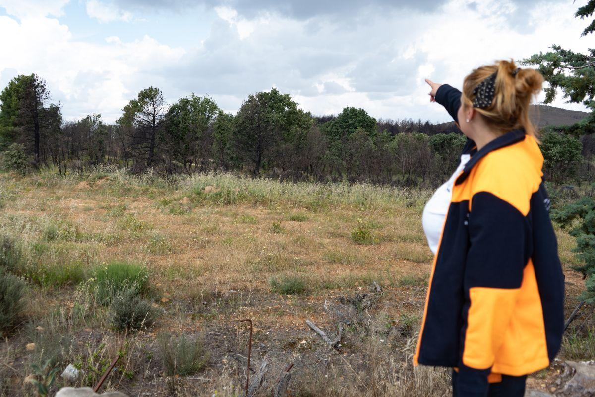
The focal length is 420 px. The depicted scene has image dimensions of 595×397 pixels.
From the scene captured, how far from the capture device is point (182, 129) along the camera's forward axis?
2453cm

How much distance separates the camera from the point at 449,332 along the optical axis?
149 centimetres

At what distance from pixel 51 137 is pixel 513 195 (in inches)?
986

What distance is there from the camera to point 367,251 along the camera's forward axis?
7.65 m

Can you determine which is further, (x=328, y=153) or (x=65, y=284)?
(x=328, y=153)

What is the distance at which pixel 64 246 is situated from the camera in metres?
6.40

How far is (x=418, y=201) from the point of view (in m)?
13.1

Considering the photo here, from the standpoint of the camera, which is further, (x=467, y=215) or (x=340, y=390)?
(x=340, y=390)

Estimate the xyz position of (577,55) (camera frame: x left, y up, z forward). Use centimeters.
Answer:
(-303, 155, 450)

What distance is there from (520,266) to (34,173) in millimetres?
19189

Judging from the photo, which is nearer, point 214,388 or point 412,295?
point 214,388

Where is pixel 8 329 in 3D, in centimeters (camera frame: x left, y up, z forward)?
(262, -118, 377)

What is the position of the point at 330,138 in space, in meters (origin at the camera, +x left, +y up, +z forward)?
(-2.83, 5.13, 35.75)

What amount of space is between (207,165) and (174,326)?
19.7 meters

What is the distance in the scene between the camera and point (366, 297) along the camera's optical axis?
502 cm

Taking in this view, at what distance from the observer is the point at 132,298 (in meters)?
4.43

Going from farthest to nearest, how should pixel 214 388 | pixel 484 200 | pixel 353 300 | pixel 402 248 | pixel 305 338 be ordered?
pixel 402 248 > pixel 353 300 > pixel 305 338 > pixel 214 388 > pixel 484 200

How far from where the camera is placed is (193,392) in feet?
9.61

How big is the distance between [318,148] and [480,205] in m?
24.0

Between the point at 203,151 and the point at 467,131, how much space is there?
2443 centimetres

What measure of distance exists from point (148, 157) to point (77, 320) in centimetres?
1634

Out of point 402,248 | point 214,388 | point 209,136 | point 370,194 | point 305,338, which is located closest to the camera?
point 214,388

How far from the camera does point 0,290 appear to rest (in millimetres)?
3883
